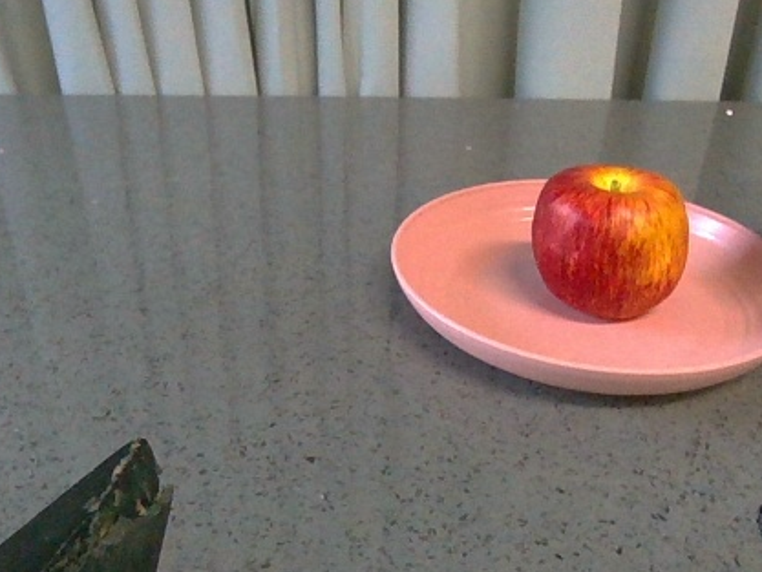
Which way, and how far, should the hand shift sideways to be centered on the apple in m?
Right: 0.087 meters.
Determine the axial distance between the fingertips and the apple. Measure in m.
0.203 meters.
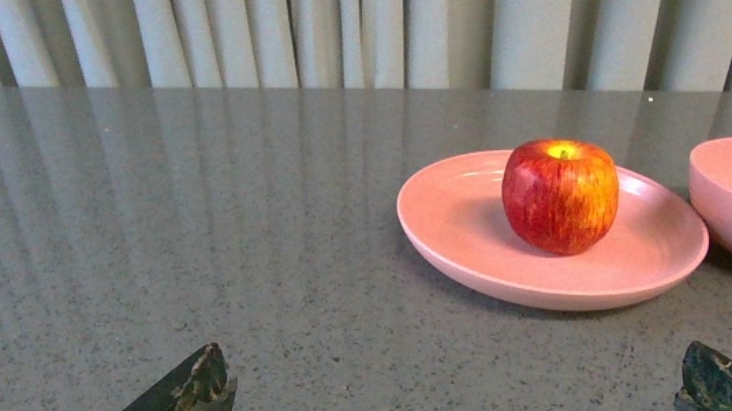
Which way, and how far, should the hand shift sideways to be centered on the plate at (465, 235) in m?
Right: 0.038 meters.
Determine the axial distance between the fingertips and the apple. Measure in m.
0.203 meters.
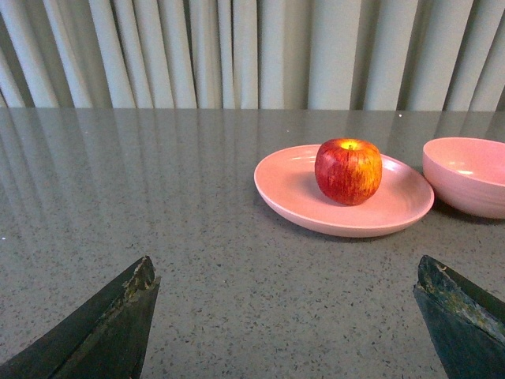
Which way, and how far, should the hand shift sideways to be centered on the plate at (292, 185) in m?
Right: 0.040 meters.
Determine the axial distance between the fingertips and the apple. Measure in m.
0.204 meters.
